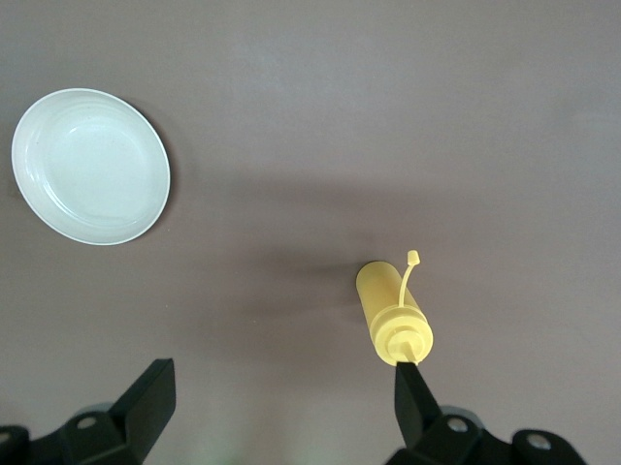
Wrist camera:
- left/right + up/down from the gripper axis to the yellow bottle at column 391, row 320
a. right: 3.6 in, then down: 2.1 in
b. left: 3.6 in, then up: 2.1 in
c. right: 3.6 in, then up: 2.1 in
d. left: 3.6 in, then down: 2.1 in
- a.
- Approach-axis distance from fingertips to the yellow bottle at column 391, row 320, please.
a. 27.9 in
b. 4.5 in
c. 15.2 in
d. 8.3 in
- d.
